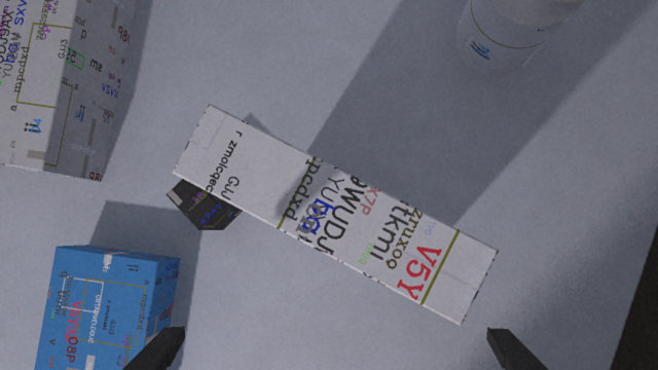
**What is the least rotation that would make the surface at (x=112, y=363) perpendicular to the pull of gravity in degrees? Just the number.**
0

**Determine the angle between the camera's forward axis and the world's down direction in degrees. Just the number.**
7

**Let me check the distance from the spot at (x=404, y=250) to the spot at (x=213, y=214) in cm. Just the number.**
19.6

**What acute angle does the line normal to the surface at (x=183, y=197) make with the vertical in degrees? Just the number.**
0

